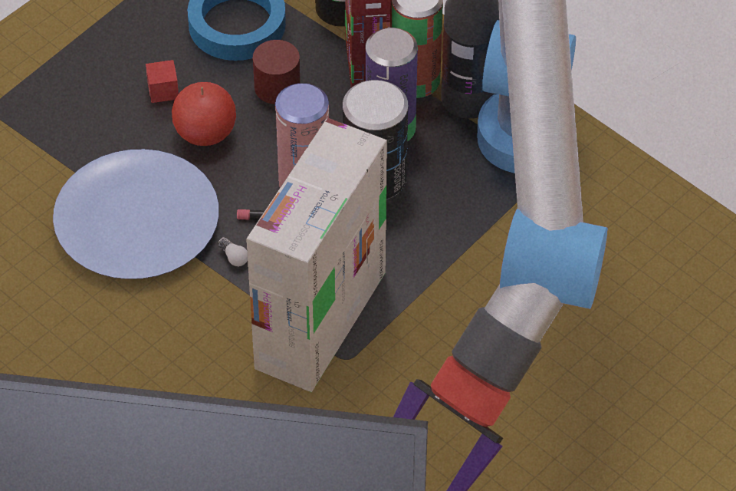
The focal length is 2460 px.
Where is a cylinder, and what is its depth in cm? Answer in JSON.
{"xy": [274, 69], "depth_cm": 260.2}
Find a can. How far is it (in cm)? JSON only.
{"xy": [425, 36], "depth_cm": 256.0}
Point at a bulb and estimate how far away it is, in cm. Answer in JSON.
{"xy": [234, 252], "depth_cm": 248.7}
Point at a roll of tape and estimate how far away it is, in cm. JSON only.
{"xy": [231, 42], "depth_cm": 265.7}
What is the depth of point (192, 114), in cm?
255.4
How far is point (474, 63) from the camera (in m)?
2.553
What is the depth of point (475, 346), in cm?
216.3
